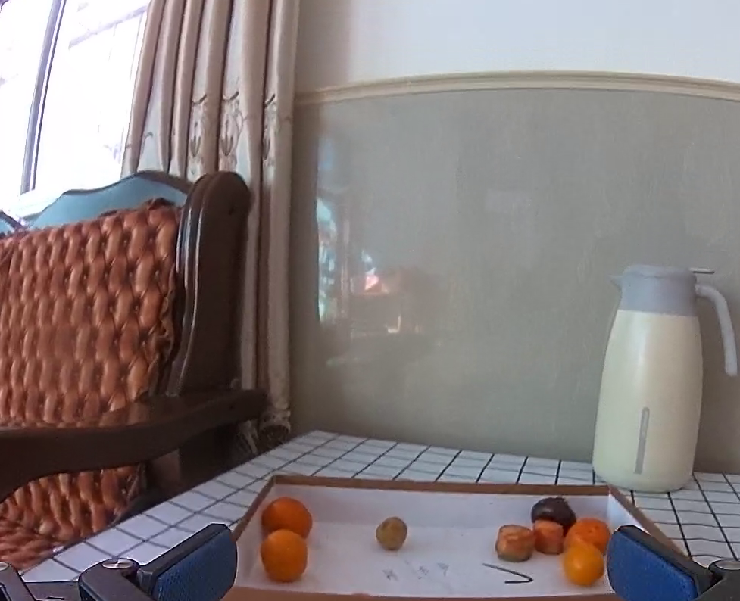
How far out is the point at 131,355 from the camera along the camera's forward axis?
30.66 inches

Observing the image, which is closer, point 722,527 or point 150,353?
point 722,527

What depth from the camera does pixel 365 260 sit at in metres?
0.898

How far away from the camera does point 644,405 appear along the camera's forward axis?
1.960 ft

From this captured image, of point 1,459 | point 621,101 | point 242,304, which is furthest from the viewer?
point 242,304

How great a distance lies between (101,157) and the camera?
1291 millimetres

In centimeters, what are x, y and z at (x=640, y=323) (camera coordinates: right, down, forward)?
(31.8, 2.0, 61.7)

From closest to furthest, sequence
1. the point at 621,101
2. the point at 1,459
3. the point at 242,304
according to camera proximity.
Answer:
the point at 1,459, the point at 621,101, the point at 242,304

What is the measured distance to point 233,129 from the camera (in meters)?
0.916

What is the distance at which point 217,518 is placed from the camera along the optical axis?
51.2 centimetres

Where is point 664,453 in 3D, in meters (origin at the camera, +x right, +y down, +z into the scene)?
(0.347, 0.173, 0.586)

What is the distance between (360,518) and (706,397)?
0.529 metres

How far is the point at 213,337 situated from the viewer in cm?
82.9

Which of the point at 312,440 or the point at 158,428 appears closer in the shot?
the point at 158,428

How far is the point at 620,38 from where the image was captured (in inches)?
29.90

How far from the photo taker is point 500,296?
81.6 cm

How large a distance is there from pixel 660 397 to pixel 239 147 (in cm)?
73.5

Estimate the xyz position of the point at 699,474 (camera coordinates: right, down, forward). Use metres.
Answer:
(0.447, 0.225, 0.649)

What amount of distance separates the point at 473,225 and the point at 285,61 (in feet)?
1.403

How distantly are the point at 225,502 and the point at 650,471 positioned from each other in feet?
1.603

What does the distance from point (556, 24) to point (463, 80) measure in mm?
181

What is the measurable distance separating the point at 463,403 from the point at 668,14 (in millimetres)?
714

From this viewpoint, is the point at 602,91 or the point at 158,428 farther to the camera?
the point at 602,91
